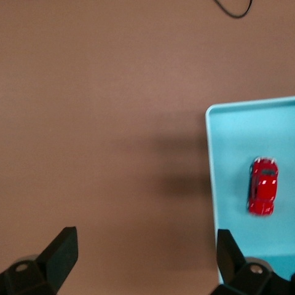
[request] Who's closer to the camera, pixel (154, 16) or pixel (83, 264)?
[A] pixel (154, 16)
[B] pixel (83, 264)
[reply] A
[request] Estimate the distance between the camera and pixel (285, 83).
[A] 41 centimeters
[B] 6 centimeters
[C] 22 centimeters
[D] 12 centimeters
[reply] A
[request] Which object has the greater depth, pixel (117, 272) or pixel (117, 40)?
[A] pixel (117, 40)
[B] pixel (117, 272)
[reply] B
[request] Estimate the distance between the camera and pixel (100, 64).
[A] 46 centimeters
[B] 15 centimeters
[C] 80 centimeters
[D] 27 centimeters
[reply] A
